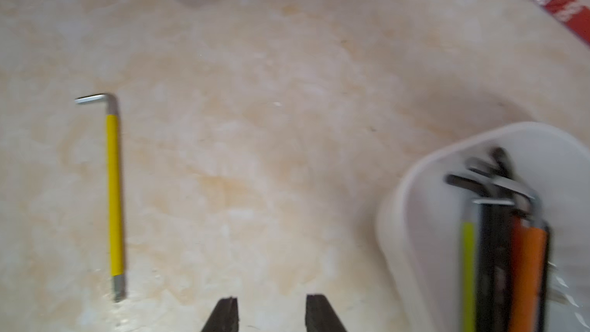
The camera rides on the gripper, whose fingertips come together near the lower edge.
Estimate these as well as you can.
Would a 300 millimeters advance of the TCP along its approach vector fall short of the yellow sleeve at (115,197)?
nope
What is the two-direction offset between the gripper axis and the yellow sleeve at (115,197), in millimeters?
It's 140 millimeters left and 39 millimeters down.
